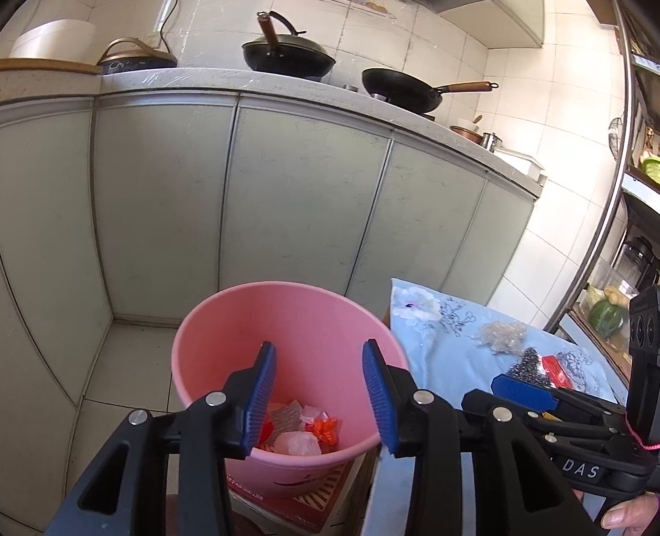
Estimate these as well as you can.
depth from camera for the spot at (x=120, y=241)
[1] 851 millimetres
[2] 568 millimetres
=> 2
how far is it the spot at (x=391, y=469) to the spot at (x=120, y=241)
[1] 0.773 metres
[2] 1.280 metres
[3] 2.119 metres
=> 1
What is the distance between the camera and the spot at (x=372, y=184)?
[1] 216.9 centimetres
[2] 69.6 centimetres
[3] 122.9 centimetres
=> 2
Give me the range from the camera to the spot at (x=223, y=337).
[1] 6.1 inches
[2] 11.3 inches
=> 2
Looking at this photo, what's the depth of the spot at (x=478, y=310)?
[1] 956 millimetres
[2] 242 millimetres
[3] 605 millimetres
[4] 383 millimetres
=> 4
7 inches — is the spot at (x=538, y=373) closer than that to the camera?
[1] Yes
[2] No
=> 2
